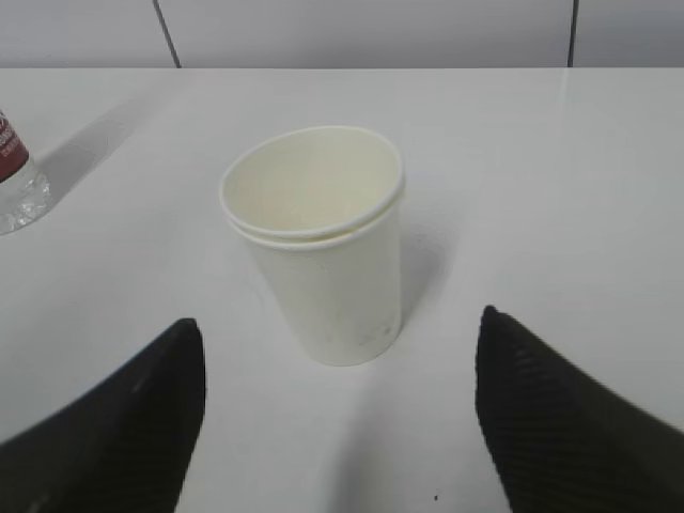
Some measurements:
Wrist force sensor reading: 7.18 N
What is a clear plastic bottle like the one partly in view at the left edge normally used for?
It is normally used for holding a drink.

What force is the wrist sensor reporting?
The wrist sensor is reporting a force of 7.18 N.

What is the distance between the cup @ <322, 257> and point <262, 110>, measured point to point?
11.9 in

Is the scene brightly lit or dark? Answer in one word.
Bright

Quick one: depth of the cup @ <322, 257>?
7.5 in

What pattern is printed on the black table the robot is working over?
The table is not black; it is a plain white or light grey surface.

